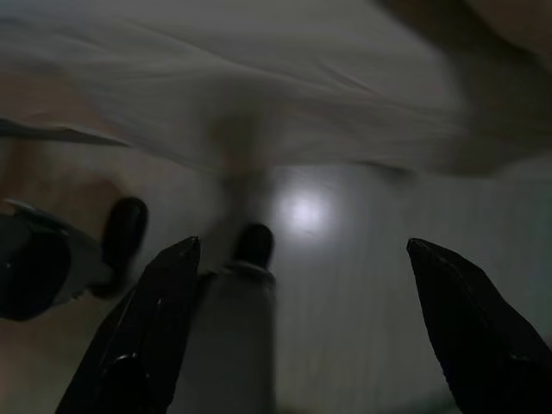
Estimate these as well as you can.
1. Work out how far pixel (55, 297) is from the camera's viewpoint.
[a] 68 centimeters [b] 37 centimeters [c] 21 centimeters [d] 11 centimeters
b
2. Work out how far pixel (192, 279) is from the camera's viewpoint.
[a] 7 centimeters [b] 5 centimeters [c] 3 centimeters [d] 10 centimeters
d
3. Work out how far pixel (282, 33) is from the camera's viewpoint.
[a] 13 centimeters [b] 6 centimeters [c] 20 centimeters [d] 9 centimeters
c
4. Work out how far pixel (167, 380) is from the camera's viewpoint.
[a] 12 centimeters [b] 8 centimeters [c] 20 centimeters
b
